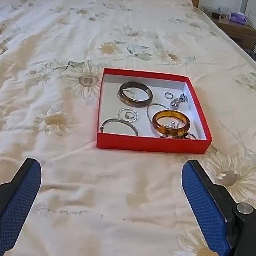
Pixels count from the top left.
Can you estimate how wide the red tray at (152, 144) actually is? [millimetres] Answer: 219 mm.
What is the true 3D distance from the flowered bedspread at (18, 58) to the nightstand at (237, 28)? [millimetres] Answer: 1678 mm.
Can you tell me whether the nightstand at (237, 28) or the flowered bedspread at (18, 58) is closer to the camera? Answer: The flowered bedspread.
